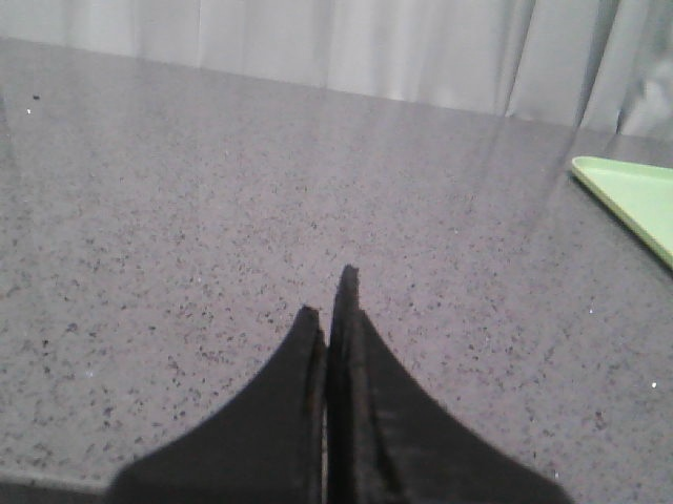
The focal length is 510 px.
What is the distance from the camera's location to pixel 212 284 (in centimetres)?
27.2

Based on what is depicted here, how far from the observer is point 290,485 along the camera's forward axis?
55mm

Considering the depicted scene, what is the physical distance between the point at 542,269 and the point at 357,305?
26.0 cm

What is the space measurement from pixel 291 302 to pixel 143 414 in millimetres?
93

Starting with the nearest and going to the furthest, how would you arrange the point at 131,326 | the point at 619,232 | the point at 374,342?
the point at 374,342, the point at 131,326, the point at 619,232

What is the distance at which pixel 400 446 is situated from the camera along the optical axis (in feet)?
0.219

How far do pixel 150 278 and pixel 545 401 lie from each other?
0.653ft

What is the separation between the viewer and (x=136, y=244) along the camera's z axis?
296mm

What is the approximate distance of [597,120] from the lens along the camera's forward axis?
738mm

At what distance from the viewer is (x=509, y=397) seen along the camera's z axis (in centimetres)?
22.9

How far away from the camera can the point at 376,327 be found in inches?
10.23

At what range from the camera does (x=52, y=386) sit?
7.83 inches

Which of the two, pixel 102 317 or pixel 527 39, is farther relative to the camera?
pixel 527 39

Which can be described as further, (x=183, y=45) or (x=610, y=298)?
(x=183, y=45)

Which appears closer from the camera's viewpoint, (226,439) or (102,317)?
(226,439)

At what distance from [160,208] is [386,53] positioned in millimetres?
473

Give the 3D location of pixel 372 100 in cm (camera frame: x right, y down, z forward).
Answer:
(4.8, -17.6, 70.6)

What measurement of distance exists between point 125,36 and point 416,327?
2.082ft

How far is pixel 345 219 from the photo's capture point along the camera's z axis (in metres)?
0.363

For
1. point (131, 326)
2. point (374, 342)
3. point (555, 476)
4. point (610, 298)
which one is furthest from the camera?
point (610, 298)

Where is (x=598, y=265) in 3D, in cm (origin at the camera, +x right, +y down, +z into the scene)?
(18.0, 2.5, 35.7)

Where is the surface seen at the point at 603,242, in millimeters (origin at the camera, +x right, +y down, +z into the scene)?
(201, 10, 393)

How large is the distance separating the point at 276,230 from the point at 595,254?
0.229m
